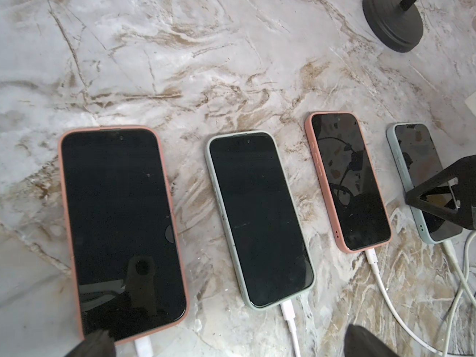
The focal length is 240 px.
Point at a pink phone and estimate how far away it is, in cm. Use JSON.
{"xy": [360, 221], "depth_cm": 26.1}
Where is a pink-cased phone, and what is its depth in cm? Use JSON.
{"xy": [343, 247], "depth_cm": 25.0}
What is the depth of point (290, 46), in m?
0.30
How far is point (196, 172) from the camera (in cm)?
22.0
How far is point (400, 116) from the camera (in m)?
0.34
